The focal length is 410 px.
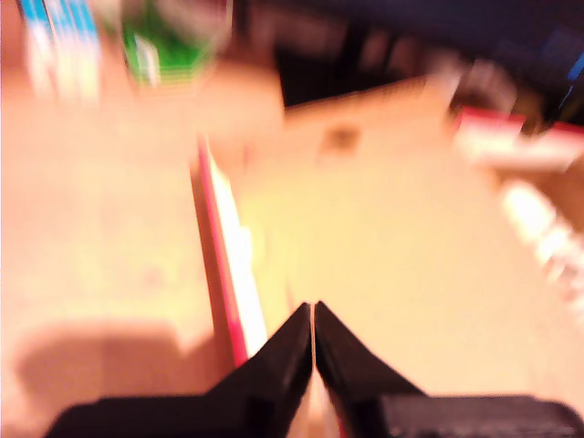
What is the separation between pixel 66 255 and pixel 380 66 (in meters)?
0.49

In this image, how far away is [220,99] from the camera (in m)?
0.46

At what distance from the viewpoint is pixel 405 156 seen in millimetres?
363

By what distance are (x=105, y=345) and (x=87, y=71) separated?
23.2cm

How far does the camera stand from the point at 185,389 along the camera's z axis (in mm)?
268

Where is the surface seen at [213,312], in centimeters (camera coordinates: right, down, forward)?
(-6.5, 6.3, 30.5)

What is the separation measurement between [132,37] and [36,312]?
0.31m

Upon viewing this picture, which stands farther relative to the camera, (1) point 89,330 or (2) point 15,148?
(2) point 15,148

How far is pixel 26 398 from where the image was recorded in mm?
235

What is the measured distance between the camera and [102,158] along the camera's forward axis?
0.35 meters

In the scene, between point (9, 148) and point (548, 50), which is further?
point (548, 50)

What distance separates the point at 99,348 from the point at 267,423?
0.771ft

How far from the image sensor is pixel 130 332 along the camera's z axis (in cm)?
27.7

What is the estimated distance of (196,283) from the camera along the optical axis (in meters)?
0.31

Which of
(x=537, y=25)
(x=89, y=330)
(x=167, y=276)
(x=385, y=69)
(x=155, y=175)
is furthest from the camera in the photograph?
(x=385, y=69)

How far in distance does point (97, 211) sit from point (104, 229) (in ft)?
0.06

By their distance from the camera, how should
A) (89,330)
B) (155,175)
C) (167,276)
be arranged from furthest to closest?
(155,175)
(167,276)
(89,330)

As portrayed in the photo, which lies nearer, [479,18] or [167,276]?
[167,276]

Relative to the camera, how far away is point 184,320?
11.59 inches

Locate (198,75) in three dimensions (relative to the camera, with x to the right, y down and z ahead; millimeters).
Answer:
(-116, -170, 463)

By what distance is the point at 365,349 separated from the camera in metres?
0.10

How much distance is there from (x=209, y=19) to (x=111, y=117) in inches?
5.55

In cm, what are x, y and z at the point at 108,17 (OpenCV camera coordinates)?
(-20.8, -22.6, 44.5)
